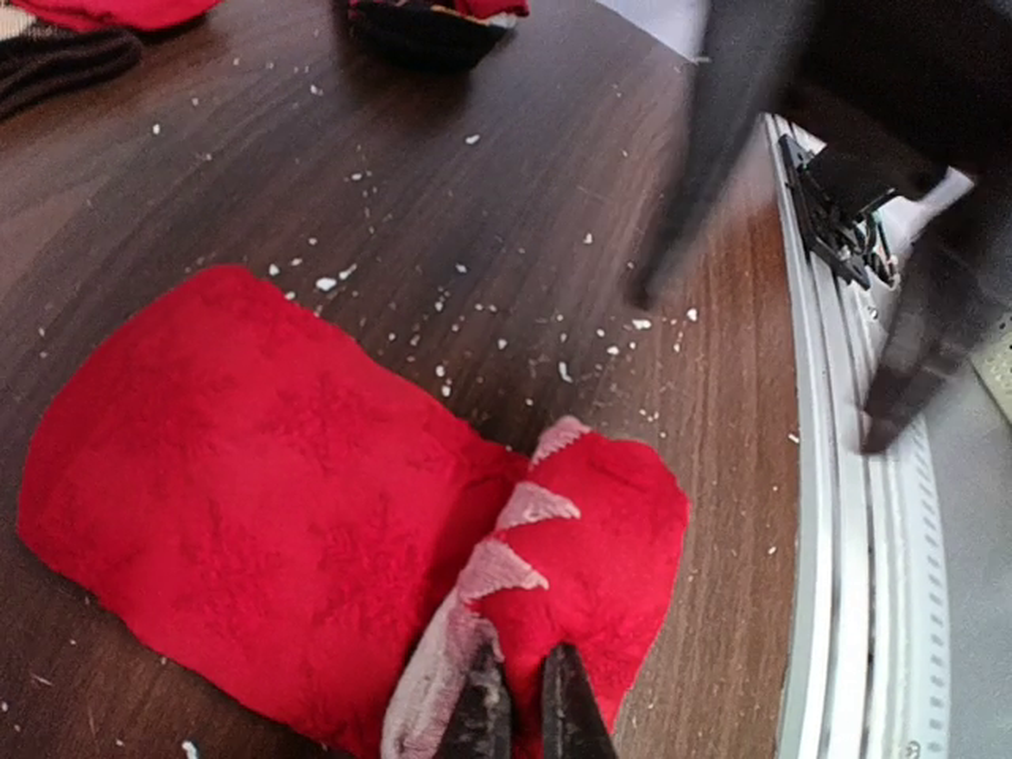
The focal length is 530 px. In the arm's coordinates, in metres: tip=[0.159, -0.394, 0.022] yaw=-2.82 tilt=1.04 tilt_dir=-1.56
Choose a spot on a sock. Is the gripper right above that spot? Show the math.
Sock: pixel (255, 494)
Going straight down, the gripper lands at: (525, 666)
Offset right in the image ≈ -0.055 m
Offset up in the image ≈ 0.029 m
Image right, in the arm's axes = (cos(yaw), sin(yaw)) = (cos(-2.82), sin(-2.82)) = (-0.949, -0.316)
Image up, in the arm's axes = (-sin(yaw), cos(yaw)) = (0.316, -0.949)
Move = offset right * image right + offset up * image up = -0.055 * (-0.949, -0.316) + 0.029 * (0.316, -0.949) = (0.061, -0.010) m
Target = tip + move = (0.159, -0.394) + (0.061, -0.010) = (0.220, -0.404) m
Length of the move = sqrt(0.061^2 + (-0.010)^2) = 0.062 m
Lined up (within 0.02 m)? 0.062 >= 0.02, so no
